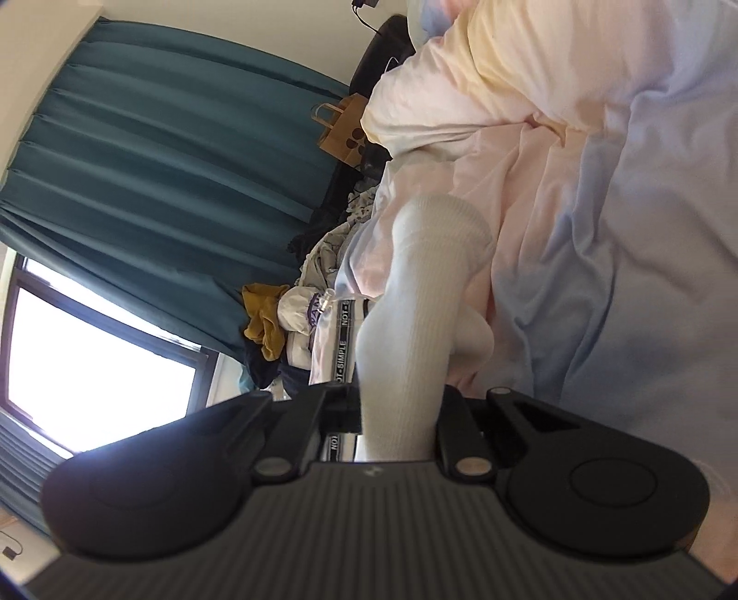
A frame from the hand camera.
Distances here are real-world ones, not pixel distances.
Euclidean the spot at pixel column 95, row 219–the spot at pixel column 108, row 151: 336mm.
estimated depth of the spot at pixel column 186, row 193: 1325mm.
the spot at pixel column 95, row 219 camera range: 1157mm.
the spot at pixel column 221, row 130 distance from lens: 1375mm.
